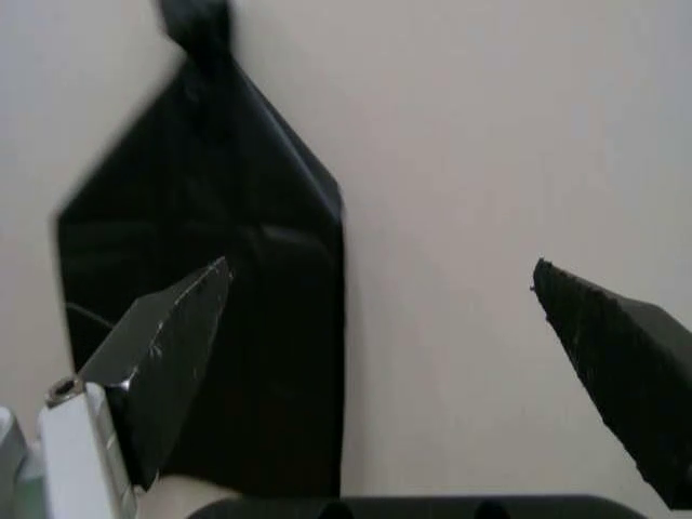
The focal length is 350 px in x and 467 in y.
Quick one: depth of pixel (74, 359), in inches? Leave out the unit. 14
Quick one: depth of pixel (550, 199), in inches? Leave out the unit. 12
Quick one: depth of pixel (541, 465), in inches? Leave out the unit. 13
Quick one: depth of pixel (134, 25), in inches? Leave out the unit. 15
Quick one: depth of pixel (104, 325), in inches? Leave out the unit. 14
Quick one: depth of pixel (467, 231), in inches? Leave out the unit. 13
